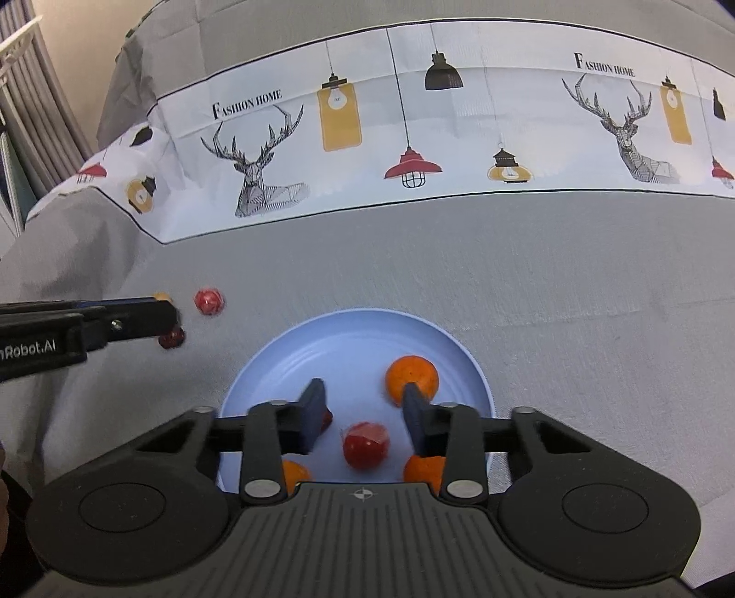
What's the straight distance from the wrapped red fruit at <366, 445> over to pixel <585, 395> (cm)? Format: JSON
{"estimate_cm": 16.8}

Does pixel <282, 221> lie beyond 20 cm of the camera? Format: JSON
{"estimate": true}

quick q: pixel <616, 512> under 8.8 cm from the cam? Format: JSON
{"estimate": true}

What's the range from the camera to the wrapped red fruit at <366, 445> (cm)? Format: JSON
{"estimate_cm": 20.8}

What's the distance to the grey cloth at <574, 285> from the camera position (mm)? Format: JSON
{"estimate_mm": 286}

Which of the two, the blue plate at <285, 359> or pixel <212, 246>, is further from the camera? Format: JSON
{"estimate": "pixel <212, 246>"}

